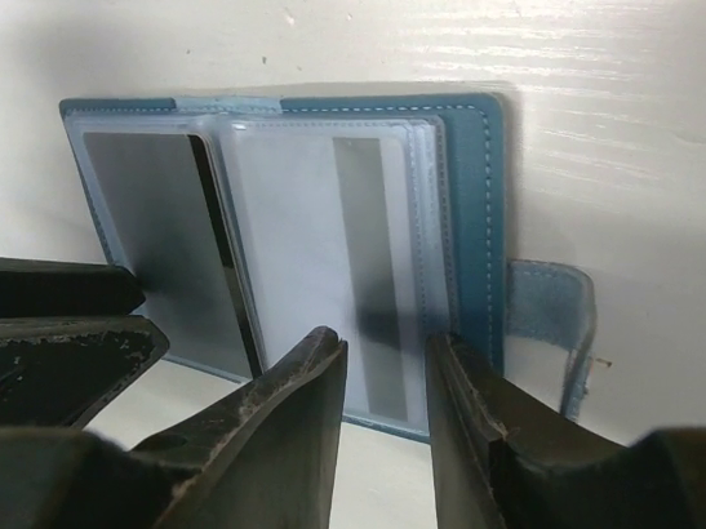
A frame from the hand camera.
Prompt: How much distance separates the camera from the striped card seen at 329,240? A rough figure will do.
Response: 16 centimeters

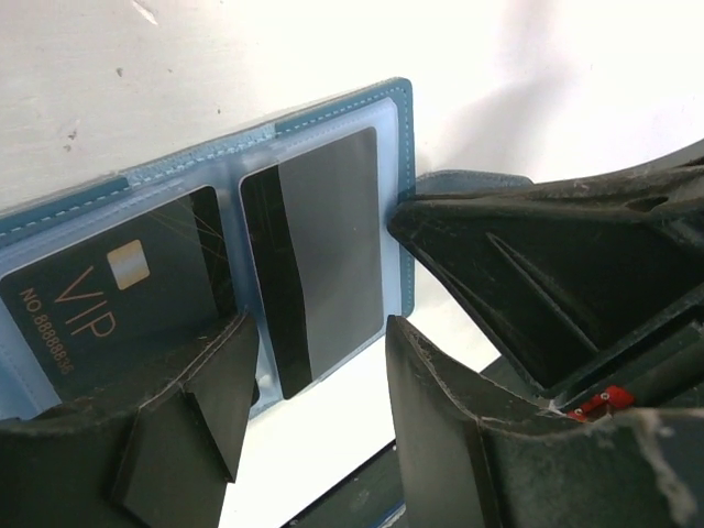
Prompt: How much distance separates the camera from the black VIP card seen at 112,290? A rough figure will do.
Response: 12 centimeters

